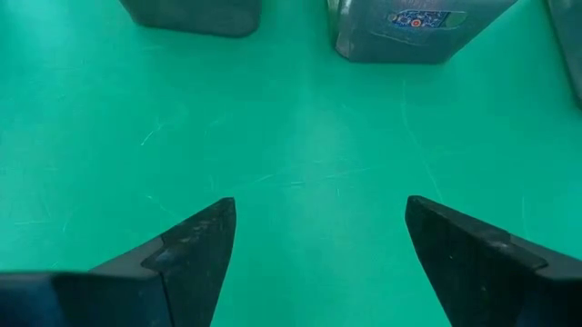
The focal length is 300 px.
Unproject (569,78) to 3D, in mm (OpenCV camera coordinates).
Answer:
(289, -87, 301)

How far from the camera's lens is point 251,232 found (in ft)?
0.747

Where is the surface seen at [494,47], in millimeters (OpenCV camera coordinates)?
(216, -121, 307)

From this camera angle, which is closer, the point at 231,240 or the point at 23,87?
the point at 231,240

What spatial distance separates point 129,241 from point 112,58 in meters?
0.167

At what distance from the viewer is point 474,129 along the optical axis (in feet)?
0.896

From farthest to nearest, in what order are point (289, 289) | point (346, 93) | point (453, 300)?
point (346, 93)
point (289, 289)
point (453, 300)

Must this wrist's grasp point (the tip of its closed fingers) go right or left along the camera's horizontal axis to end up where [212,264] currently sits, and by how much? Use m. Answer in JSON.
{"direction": "left", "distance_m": 0.032}

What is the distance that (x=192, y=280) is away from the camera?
7.1cm

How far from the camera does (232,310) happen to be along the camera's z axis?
21.0 centimetres

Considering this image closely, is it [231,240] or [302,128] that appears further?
[302,128]

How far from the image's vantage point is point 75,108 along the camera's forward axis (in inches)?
9.81

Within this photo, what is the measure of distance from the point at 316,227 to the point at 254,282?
63 millimetres

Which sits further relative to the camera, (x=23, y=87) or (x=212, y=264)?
(x=23, y=87)

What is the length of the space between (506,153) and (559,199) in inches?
2.26

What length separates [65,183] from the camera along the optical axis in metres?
0.229

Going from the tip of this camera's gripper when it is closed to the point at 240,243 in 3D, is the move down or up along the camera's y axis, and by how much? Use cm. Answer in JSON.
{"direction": "down", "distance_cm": 4.4}

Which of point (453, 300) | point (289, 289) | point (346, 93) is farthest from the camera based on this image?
point (346, 93)

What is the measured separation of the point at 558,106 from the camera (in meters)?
0.289

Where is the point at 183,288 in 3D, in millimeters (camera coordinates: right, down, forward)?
(-24, 29, 67)

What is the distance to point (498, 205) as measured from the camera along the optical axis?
25.1 centimetres

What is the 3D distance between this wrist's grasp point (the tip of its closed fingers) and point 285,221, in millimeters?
127

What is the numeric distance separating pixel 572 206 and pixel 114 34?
1.454 feet

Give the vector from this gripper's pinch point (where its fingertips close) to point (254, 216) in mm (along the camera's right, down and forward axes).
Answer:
(-38, 24, 123)

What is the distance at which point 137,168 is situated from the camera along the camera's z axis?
0.777ft

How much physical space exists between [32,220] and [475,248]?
0.281 metres

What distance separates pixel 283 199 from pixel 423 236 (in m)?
0.152
